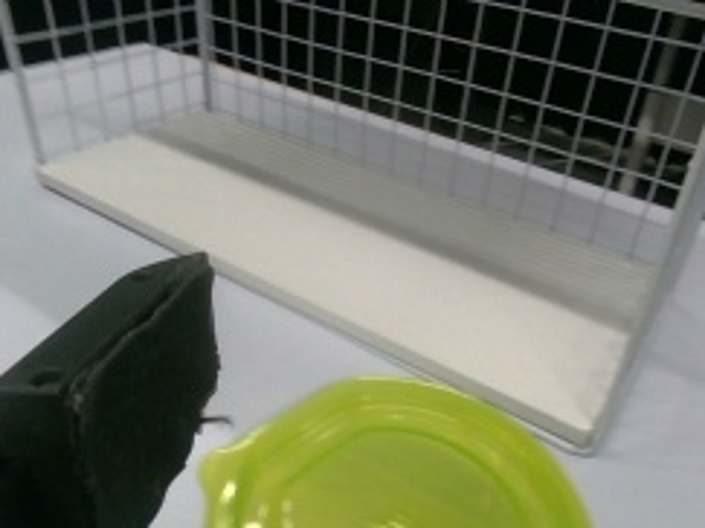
(1) What's the depth to pixel (651, 459)?
[A] 58 millimetres
[B] 270 millimetres
[C] 125 millimetres
[D] 27 millimetres
Solution: B
(2) Checking: how far is pixel (161, 303) from my camera right now?
[A] 82 millimetres
[B] 166 millimetres
Solution: A
(3) Give the depth of the tub at (401, 509) relative to the camera.
[A] 113 millimetres
[B] 70 millimetres
[C] 184 millimetres
Solution: C
(4) Estimate depth: pixel (427, 204).
[A] 65 millimetres
[B] 122 millimetres
[C] 430 millimetres
[D] 229 millimetres
Solution: C
